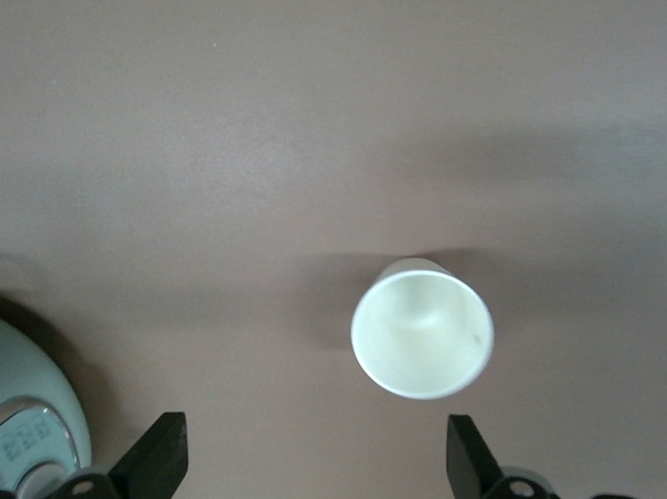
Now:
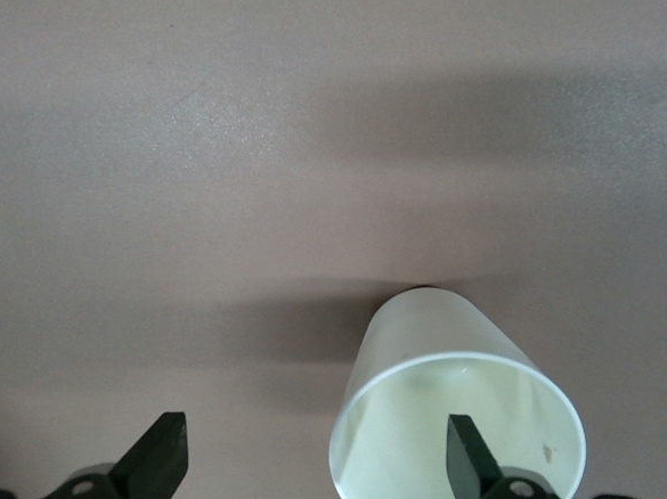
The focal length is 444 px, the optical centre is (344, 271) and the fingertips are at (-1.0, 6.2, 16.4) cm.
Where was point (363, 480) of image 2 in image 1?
[370, 354]
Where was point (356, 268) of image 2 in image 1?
[367, 246]
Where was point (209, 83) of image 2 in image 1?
[278, 135]
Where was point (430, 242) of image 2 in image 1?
[415, 228]
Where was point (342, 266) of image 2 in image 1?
[358, 245]
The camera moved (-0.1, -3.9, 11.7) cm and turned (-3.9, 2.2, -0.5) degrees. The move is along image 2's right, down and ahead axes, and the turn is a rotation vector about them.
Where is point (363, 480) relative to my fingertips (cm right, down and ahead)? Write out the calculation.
In image 1: (370, 354)
Lens distortion: small
Corrected for the turn = (370, 354) rotated by (3.9, -2.2, 0.5) degrees = (352, 323)
Disparity in y = 323 - 480 = -157 px
Pixels from centre = 323 - 271 = 52 px
Depth = (focal length * move down - pixels from centre * move ahead) / disparity = (444 * (-3.9) - 52 * 11.7) / (-157) = (-1731.6 - 608.4) / (-157) = -2340 / (-157) = 14.9 cm
Right of the camera = (x - centre x) * depth / focal length = (363 - 344) * 14.9 / 444 = 0.6 cm
Down from the camera = (y - centre y) * depth / focal length = (480 - 271) * 14.9 / 444 = 7.0 cm
From the fingertips = (right, down, depth) - fingertips = (0.6, 7.0, 14.9) - (-1.0, 6.2, 16.4) = (1.6, 0.8, -1.5) cm
If I closed now, would that point be between the fingertips? yes
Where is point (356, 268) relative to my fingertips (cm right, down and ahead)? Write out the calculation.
In image 1: (367, 246)
Lens distortion: small
Corrected for the turn = (367, 246) rotated by (3.9, -2.2, 0.5) degrees = (350, 216)
Disparity in y = 216 - 268 = -52 px
Pixels from centre = 216 - 271 = -55 px
Depth = (focal length * move down - pixels from centre * move ahead) / disparity = (444 * (-3.9) - (-55) * 11.7) / (-52) = (-1731.6 - (-643.5)) / (-52) = -1088.1 / (-52) = 20.9 cm
Right of the camera = (x - centre x) * depth / focal length = (356 - 344) * 20.9 / 444 = 0.6 cm
Down from the camera = (y - centre y) * depth / focal length = (268 - 271) * 20.9 / 444 = -0.1 cm
From the fingertips = (right, down, depth) - fingertips = (0.6, -0.1, 20.9) - (-1.0, 6.2, 16.4) = (1.6, -6.3, 4.5) cm
If I closed now, would that point be between the fingertips? no
